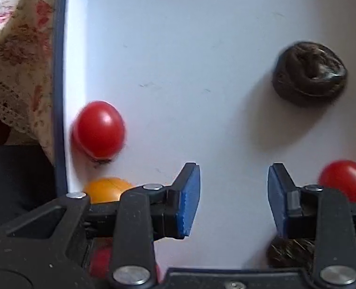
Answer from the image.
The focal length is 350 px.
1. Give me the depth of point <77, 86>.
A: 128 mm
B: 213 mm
B
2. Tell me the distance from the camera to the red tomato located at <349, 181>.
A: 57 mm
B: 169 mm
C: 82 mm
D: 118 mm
B
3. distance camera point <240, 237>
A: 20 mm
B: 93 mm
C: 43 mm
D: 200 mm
D
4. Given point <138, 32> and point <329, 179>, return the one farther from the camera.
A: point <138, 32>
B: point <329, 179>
A
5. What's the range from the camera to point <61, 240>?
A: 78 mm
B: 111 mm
A
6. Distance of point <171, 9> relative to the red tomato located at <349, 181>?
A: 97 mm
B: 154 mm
B
